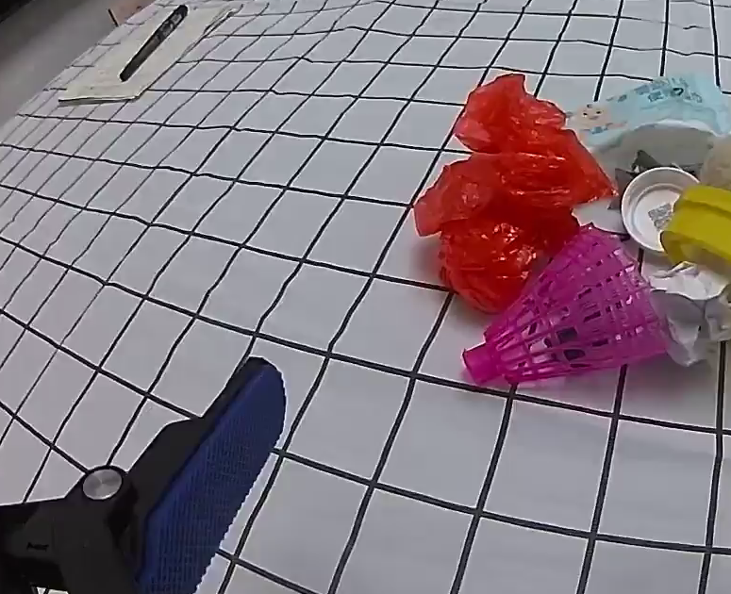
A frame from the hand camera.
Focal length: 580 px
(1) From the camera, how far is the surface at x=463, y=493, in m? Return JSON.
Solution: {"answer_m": 0.192}
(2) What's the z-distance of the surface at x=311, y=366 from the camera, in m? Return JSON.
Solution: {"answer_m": 0.243}
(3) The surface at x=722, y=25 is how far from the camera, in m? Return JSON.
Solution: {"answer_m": 0.342}
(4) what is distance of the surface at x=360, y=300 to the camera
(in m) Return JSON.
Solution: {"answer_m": 0.260}
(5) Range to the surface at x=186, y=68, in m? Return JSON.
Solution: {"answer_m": 0.479}
